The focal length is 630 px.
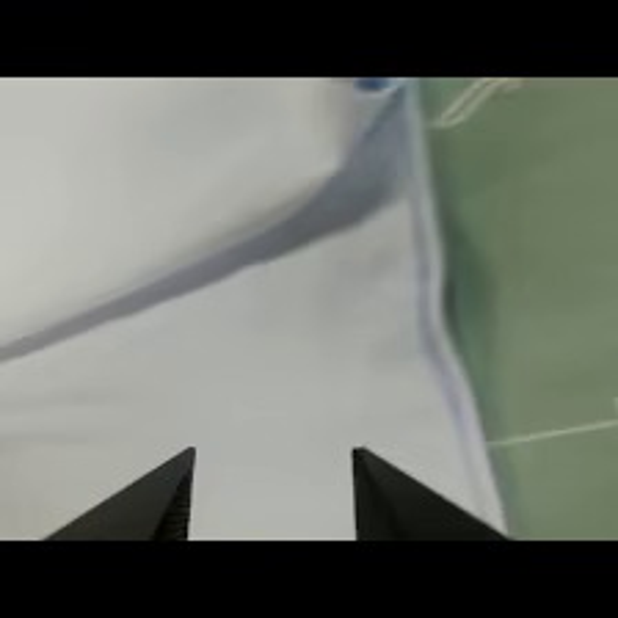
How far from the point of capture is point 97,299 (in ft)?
1.18

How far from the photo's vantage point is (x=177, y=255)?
310 millimetres

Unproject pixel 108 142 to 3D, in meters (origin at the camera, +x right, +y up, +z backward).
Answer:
(-0.081, 0.102, -0.321)

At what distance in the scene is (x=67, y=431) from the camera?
16.20 inches

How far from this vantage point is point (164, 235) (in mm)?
313

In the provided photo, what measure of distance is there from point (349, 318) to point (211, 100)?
0.11 metres

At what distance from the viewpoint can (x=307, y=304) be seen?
0.27m

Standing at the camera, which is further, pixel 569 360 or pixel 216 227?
pixel 216 227

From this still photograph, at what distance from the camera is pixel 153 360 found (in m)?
0.34

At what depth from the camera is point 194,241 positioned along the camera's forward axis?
30.1 centimetres

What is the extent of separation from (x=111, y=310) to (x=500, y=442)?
8.61 inches

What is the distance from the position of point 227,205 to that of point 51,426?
221mm

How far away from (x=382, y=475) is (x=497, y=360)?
0.08 m

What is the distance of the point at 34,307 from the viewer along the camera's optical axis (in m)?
0.40

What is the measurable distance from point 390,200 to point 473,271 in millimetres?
40

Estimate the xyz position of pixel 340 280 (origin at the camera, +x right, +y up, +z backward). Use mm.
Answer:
(29, 26, -255)

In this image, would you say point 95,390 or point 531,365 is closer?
point 531,365

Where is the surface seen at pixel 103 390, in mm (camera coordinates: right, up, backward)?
(-98, -28, -378)

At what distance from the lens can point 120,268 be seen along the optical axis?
1.117ft

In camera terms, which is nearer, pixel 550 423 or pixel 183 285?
pixel 550 423

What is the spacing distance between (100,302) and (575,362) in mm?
248
